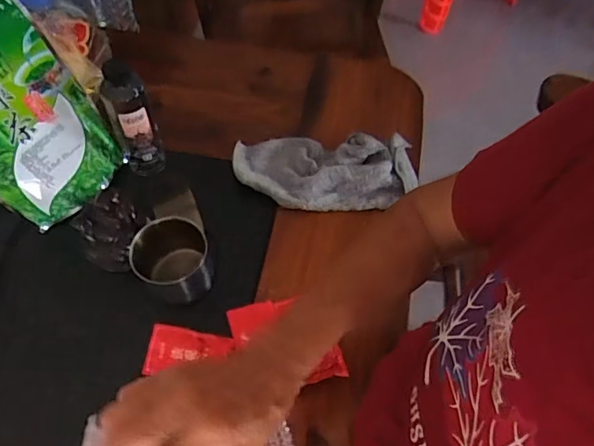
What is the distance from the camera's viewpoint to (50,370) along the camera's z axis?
584 millimetres

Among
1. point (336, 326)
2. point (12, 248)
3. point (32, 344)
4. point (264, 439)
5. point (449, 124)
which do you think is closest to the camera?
point (264, 439)

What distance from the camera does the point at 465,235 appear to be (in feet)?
1.141

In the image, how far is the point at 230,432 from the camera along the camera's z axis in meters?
0.277

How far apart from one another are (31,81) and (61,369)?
0.341 m

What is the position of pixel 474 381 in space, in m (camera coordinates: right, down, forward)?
(0.107, 0.096, 0.302)

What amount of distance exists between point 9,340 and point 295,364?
0.437 m

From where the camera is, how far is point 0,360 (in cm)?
58.4

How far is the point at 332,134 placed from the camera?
82.1 cm

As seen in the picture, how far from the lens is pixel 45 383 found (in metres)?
0.579

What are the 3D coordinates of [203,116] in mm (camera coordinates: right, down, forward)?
(-144, -165, 772)

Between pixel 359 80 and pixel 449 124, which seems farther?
pixel 449 124

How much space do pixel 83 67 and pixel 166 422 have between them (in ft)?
1.795

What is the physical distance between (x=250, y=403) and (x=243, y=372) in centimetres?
1.9

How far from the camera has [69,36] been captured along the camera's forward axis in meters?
0.722

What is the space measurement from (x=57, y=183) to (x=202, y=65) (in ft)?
0.967

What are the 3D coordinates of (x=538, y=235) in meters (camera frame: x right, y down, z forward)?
(0.138, 0.007, 0.285)

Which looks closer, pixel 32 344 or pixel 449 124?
pixel 32 344

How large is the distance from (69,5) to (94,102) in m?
0.988

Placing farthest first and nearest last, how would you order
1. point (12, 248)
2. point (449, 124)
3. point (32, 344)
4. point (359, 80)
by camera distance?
point (449, 124) > point (359, 80) > point (12, 248) > point (32, 344)

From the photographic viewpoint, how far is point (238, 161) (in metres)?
0.701

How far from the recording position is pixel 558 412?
0.802 feet

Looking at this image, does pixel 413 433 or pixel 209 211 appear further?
pixel 209 211
